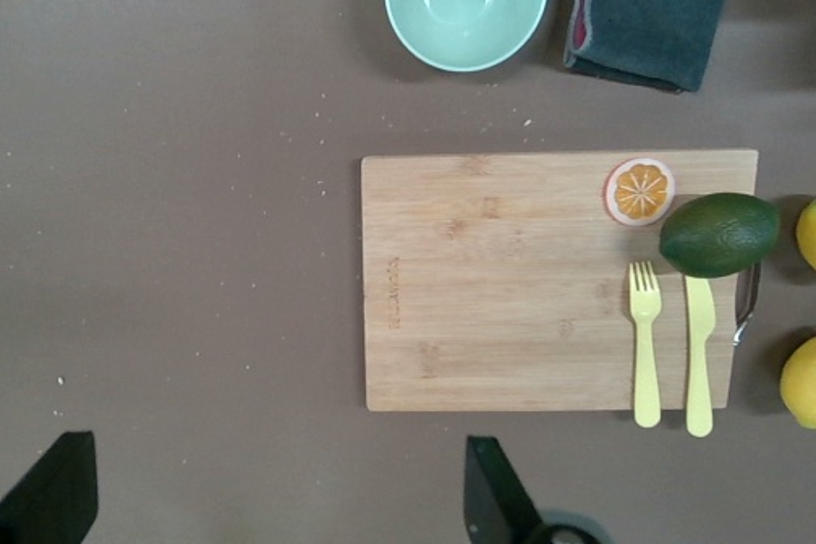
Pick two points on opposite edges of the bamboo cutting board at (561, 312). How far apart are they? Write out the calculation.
Real span ≈ 23.7 cm
Endpoints: (558, 152), (563, 410)
Span in pixels = √((563 − 558)² + (410 − 152)²) = 258 px
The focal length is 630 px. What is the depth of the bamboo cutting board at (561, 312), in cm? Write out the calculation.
Depth = focal length × real span ÷ span in pixels = 630 × 23.7 ÷ 258 = 57.9 cm
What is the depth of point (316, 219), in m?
0.56
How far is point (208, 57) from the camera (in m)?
0.54
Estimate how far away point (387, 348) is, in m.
0.57
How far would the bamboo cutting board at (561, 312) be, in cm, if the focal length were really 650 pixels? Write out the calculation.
Depth = focal length × real span ÷ span in pixels = 650 × 23.7 ÷ 258 = 59.7 cm
